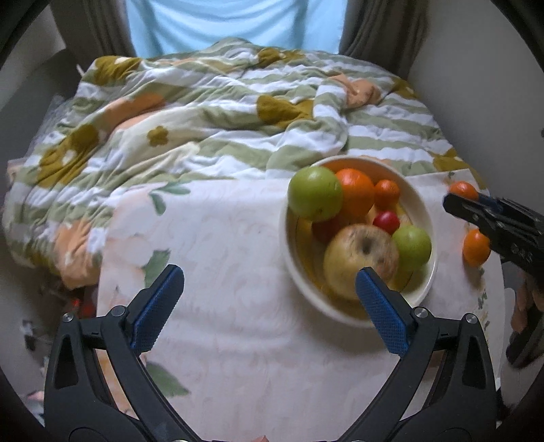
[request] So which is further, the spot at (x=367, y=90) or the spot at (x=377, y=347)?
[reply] The spot at (x=367, y=90)
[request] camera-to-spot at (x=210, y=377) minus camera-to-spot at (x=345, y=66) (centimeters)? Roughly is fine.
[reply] -65 cm
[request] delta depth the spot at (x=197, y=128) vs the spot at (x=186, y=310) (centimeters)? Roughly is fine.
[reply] 35 cm
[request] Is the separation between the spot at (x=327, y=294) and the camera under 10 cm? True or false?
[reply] False
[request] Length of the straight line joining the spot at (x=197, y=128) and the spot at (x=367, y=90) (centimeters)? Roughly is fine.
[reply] 64 cm
